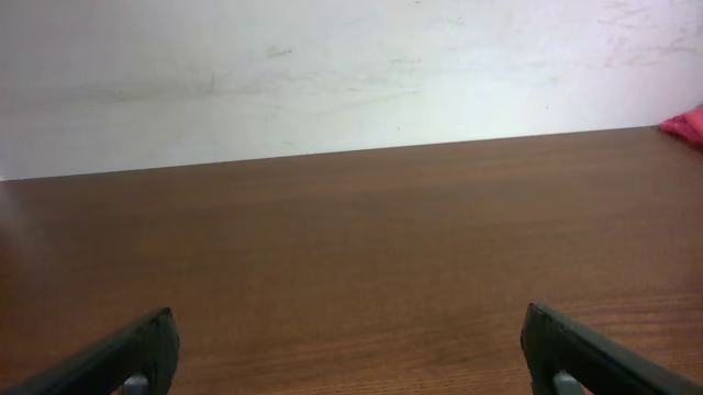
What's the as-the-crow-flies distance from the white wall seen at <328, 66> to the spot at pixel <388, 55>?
9.4 cm.
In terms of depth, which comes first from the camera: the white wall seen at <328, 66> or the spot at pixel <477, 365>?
The spot at pixel <477, 365>.
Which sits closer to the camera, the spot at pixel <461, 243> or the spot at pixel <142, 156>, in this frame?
The spot at pixel <461, 243>.
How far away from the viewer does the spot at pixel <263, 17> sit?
51.3 cm.
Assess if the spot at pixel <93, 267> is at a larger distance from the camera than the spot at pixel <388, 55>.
Nope.
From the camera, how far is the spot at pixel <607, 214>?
42.1 cm.
